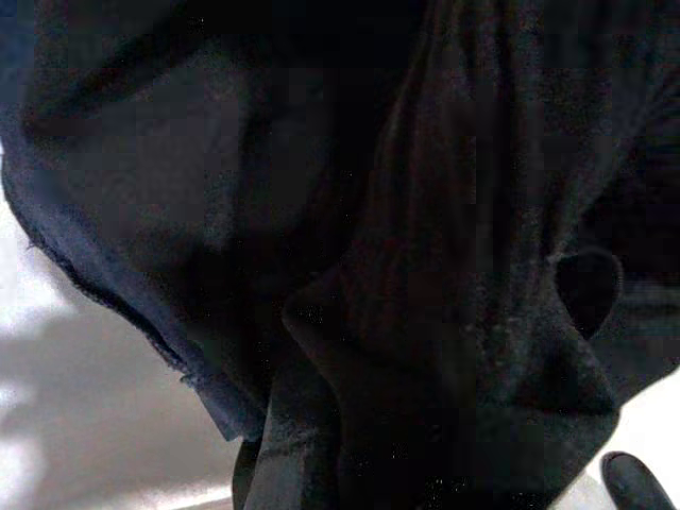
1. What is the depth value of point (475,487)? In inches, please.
About 2.4in.
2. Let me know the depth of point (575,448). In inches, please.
About 2.5in.
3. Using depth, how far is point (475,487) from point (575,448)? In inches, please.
About 0.7in.
